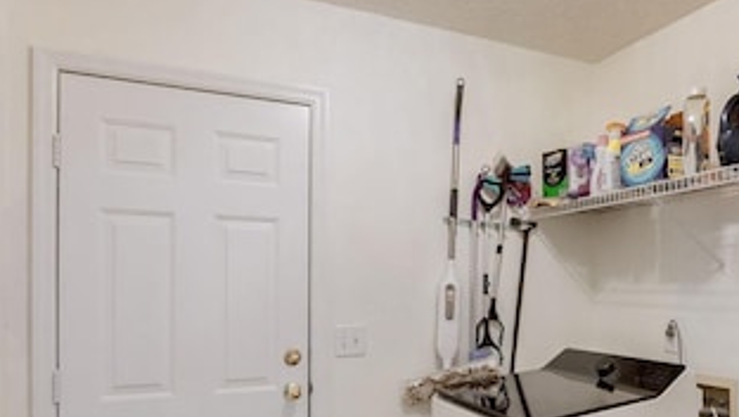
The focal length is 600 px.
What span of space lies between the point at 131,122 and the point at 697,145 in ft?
5.87

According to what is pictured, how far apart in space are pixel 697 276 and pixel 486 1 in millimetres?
1240

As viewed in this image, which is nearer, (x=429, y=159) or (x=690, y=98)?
(x=690, y=98)

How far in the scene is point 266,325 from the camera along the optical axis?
2.16 metres

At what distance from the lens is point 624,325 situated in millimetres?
2323

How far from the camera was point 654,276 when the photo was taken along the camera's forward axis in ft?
7.19

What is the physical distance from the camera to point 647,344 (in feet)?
7.13

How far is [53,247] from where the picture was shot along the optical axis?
1.99 meters

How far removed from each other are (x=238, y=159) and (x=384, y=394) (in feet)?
3.28

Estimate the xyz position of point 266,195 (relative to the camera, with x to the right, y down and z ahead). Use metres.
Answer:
(-0.34, -0.03, 2.21)

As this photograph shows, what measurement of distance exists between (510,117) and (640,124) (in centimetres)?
67

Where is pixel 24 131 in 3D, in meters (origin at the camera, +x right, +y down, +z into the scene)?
(-1.01, -0.21, 2.02)

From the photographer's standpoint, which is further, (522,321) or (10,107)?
(522,321)

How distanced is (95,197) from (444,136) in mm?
1247

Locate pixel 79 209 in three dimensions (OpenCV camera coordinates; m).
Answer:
(-0.88, 0.02, 2.03)

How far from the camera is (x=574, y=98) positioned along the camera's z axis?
2710mm

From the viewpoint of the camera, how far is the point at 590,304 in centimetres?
255

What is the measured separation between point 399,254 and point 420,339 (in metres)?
0.34

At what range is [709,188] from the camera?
1825 millimetres

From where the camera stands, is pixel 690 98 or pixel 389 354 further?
pixel 389 354

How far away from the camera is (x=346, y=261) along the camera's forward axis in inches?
89.2
